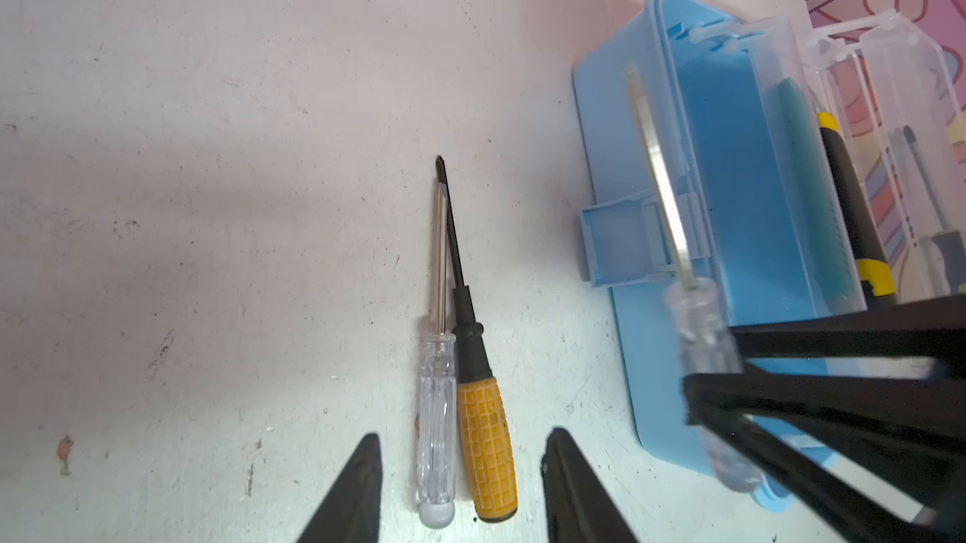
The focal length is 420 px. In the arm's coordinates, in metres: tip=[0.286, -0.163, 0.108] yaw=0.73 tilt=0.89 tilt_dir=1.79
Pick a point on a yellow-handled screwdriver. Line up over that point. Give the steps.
Yellow-handled screwdriver: at (479, 402)
Spot straight below the gripper: (336, 410)
Gap right in the image ≈ 0.060 m
Gap up in the image ≈ 0.001 m
Image right, in the arm's axes = (cos(yaw), sin(yaw)) = (cos(0.73), sin(0.73)) = (0.745, 0.667)
Image up, in the arm's axes = (-sin(yaw), cos(yaw)) = (-0.667, 0.745)
Move = gap right × image right + gap up × image up = 0.060 × (0.745, 0.667) + 0.001 × (-0.667, 0.745) = (0.044, 0.041) m
New position = tip + move = (0.286, -0.163) + (0.044, 0.041) = (0.330, -0.122) m
Length of the move = √(0.044² + 0.041²) = 0.060 m
Lined up already (within 0.02 m)? 0.060 ≥ 0.02, so no
